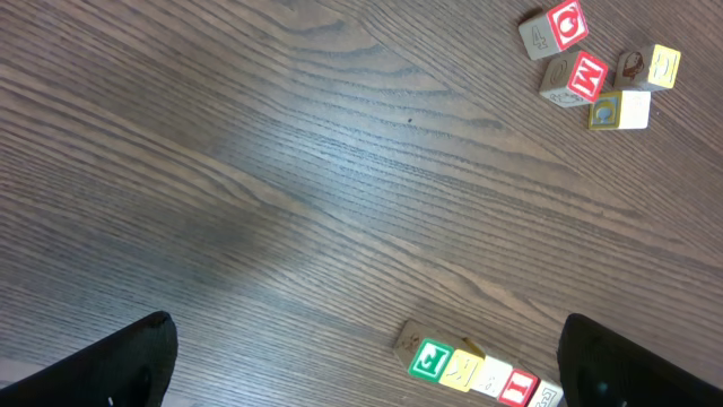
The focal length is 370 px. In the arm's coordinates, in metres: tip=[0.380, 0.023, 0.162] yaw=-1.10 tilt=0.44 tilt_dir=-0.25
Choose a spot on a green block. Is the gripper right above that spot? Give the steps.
Green block: pixel (433, 356)
Spot straight below the gripper: (289, 222)
Gap right in the image ~ 0.100 m
Gap up in the image ~ -0.100 m
Image right, in the arm's axes = (cos(yaw), sin(yaw)) = (cos(-1.10), sin(-1.10)) = (0.454, -0.891)
Image up, in the arm's axes = (-sin(yaw), cos(yaw)) = (0.891, 0.454)
Move = gap right * image right + gap up * image up = 0.100 * (0.454, -0.891) + (-0.100) * (0.891, 0.454) = (-0.044, -0.135) m
Goal = tip + move = (0.380, 0.023) + (-0.044, -0.135) = (0.336, -0.112) m
Length of the move = sqrt((-0.044)**2 + (-0.135)**2) = 0.142 m
Lined up (within 0.02 m)? 0.142 >= 0.02, so no
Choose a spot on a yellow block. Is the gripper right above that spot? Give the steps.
Yellow block: pixel (465, 363)
Spot straight below the gripper: (289, 222)
Gap right in the image ~ 0.129 m
Gap up in the image ~ -0.110 m
Image right, in the arm's axes = (cos(yaw), sin(yaw)) = (cos(-1.10), sin(-1.10)) = (0.454, -0.891)
Image up, in the arm's axes = (-sin(yaw), cos(yaw)) = (0.891, 0.454)
Move = gap right * image right + gap up * image up = 0.129 * (0.454, -0.891) + (-0.110) * (0.891, 0.454) = (-0.039, -0.165) m
Goal = tip + move = (0.380, 0.023) + (-0.039, -0.165) = (0.341, -0.142) m
Length of the move = sqrt((-0.039)**2 + (-0.165)**2) = 0.170 m
Lined up (within 0.02 m)? 0.170 >= 0.02, so no
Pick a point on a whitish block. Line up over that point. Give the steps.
Whitish block: pixel (621, 107)
Spot straight below the gripper: (289, 222)
Gap right in the image ~ 0.260 m
Gap up in the image ~ 0.087 m
Image right, in the arm's axes = (cos(yaw), sin(yaw)) = (cos(-1.10), sin(-1.10)) = (0.454, -0.891)
Image up, in the arm's axes = (-sin(yaw), cos(yaw)) = (0.891, 0.454)
Move = gap right * image right + gap up * image up = 0.260 * (0.454, -0.891) + 0.087 * (0.891, 0.454) = (0.196, -0.192) m
Goal = tip + move = (0.380, 0.023) + (0.196, -0.192) = (0.576, -0.169) m
Length of the move = sqrt(0.196**2 + (-0.192)**2) = 0.274 m
Lined up before moving (within 0.02 m)? 0.274 >= 0.02, so no
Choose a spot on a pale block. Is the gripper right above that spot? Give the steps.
Pale block: pixel (573, 80)
Spot straight below the gripper: (289, 222)
Gap right in the image ~ 0.208 m
Gap up in the image ~ 0.104 m
Image right, in the arm's axes = (cos(yaw), sin(yaw)) = (cos(-1.10), sin(-1.10)) = (0.454, -0.891)
Image up, in the arm's axes = (-sin(yaw), cos(yaw)) = (0.891, 0.454)
Move = gap right * image right + gap up * image up = 0.208 * (0.454, -0.891) + 0.104 * (0.891, 0.454) = (0.187, -0.138) m
Goal = tip + move = (0.380, 0.023) + (0.187, -0.138) = (0.567, -0.115) m
Length of the move = sqrt(0.187**2 + (-0.138)**2) = 0.232 m
Lined up (within 0.02 m)? 0.232 >= 0.02, so no
